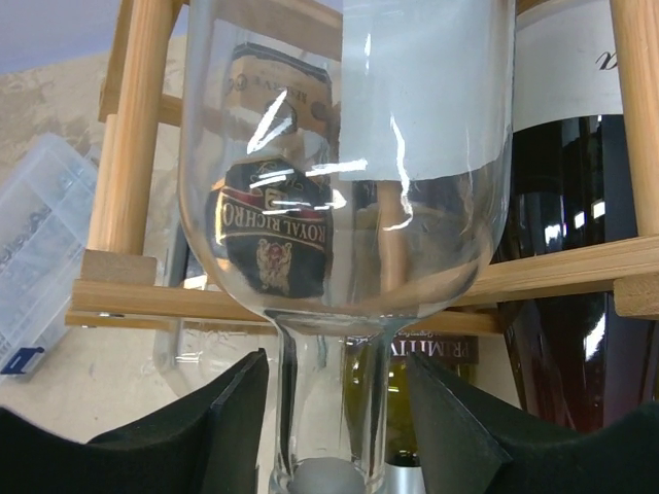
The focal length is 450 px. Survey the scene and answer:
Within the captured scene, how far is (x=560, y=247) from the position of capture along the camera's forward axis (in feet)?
0.537

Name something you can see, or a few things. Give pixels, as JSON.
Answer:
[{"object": "clear bottle", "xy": [342, 154]}]

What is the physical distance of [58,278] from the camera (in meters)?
0.386

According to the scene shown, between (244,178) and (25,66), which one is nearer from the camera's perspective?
(244,178)

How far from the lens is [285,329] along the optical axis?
0.121 metres

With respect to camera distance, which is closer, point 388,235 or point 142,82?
point 388,235

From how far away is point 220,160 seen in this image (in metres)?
0.114

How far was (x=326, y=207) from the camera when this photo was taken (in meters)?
0.109

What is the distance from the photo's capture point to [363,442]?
121 millimetres

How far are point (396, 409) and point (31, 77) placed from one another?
54.1 cm

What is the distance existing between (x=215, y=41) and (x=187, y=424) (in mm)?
91

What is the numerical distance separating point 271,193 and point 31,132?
0.502m

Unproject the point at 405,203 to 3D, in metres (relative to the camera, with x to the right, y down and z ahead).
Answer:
(0.019, -0.011, 0.109)

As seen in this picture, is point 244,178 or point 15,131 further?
point 15,131

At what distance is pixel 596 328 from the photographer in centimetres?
16.1

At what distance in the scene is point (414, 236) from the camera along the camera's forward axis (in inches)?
4.35

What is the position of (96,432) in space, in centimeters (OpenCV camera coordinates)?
(-20.0, 16.0, 38.5)

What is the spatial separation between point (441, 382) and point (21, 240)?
16.90 inches
